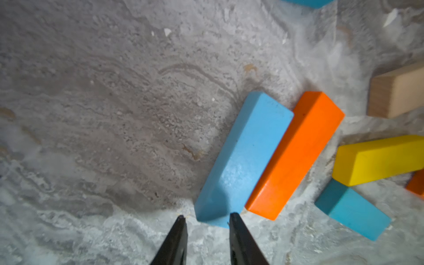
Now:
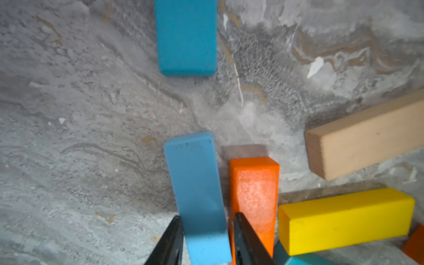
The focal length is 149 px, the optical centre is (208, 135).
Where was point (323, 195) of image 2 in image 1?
[369, 139]
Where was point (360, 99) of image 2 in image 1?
[411, 54]
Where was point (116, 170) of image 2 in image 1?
[213, 99]
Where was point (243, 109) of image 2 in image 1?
[333, 49]
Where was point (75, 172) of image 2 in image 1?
[170, 98]
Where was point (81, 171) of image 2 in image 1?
[177, 96]
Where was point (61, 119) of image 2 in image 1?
[167, 30]
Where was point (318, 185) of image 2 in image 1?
[368, 129]
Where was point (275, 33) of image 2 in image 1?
out of view
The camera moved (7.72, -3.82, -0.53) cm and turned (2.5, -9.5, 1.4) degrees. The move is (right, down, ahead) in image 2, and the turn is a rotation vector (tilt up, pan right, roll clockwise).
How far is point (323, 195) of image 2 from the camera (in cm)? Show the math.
In image 1: (369, 139)
Lens distortion: small
Without the rotation = (369, 139) rotated by (-2.5, 9.5, -1.4) degrees = (436, 142)
Parallax in x = 436 - 323 = 113 px
Pixels from centre = 436 - 208 = 228 px
Depth = (focal length * move right - pixels from centre * move ahead) / parallax = (149 * 7.72 - 228 * (-0.53)) / 113 = (1150.28 - (-120.84)) / 113 = 1271.12 / 113 = 11.2 cm
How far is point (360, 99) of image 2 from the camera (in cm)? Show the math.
In image 1: (411, 54)
Lens distortion: small, but non-square pixels can throw off triangulation
Depth: about 9.8 cm
